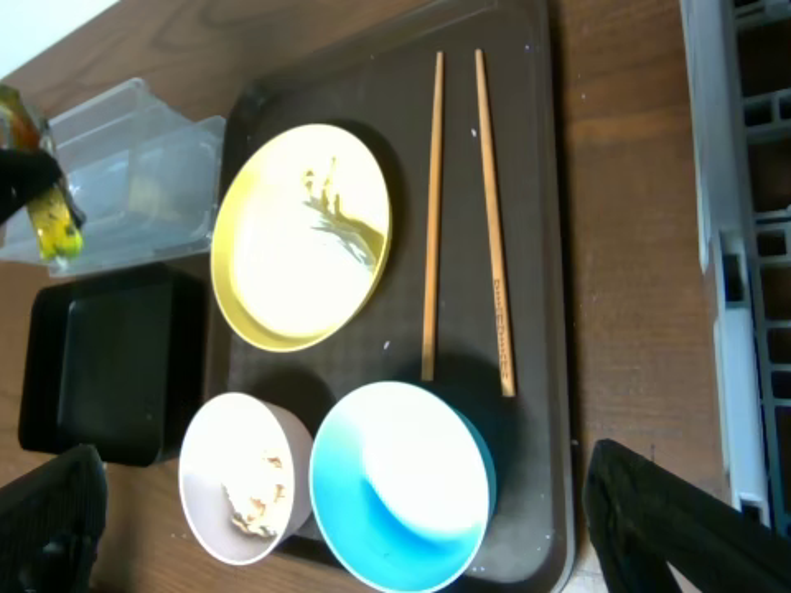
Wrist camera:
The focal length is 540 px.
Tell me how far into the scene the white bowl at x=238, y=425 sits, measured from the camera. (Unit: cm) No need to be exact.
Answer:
42
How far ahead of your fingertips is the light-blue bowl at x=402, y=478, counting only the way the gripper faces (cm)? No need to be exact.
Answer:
20
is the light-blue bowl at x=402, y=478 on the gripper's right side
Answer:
yep
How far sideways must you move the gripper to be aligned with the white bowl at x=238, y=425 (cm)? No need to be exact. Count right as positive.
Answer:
-8
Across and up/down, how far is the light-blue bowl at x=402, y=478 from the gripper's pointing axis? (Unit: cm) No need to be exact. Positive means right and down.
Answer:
4, 19
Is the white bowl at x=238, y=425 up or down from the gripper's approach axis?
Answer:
down
